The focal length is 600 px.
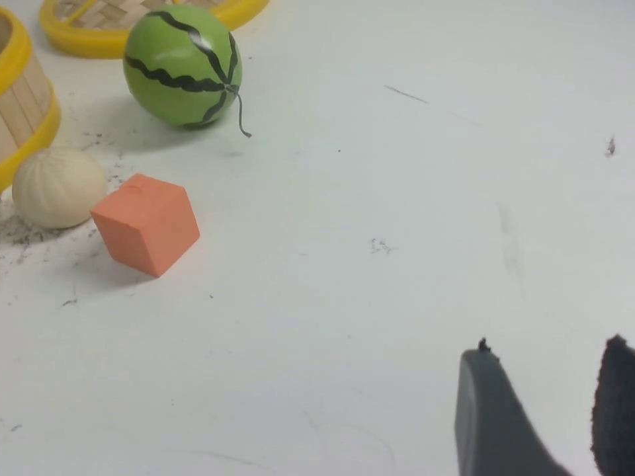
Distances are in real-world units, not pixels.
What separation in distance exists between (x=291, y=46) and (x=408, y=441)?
1.142ft

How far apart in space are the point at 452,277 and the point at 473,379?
0.613 feet

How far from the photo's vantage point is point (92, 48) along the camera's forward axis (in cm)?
51.0

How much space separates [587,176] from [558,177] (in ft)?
0.047

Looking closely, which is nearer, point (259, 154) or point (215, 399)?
point (215, 399)

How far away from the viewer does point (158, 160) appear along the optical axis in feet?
1.280

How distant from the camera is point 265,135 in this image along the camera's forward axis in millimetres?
393

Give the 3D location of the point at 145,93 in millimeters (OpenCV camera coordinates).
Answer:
(-107, -90, 374)

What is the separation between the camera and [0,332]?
298mm

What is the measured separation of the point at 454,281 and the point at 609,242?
0.245 ft

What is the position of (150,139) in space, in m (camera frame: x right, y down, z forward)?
(-0.114, -0.067, 0.410)

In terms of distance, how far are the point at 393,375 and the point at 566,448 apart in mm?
68

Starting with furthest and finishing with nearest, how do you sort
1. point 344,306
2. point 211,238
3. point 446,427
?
1. point 211,238
2. point 344,306
3. point 446,427

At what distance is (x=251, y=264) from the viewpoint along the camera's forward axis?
307 mm

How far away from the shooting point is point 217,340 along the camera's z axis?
274 mm

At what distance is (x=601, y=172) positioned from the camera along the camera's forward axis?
31.8 centimetres

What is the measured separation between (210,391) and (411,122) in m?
0.212

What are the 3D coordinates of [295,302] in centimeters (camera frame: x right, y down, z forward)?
(-1.1, 3.1, 28.4)

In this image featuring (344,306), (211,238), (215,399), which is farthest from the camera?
(211,238)

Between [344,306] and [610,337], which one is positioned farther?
[344,306]

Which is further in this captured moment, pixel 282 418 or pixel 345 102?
pixel 345 102

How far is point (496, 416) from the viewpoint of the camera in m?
0.089

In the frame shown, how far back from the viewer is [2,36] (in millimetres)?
449
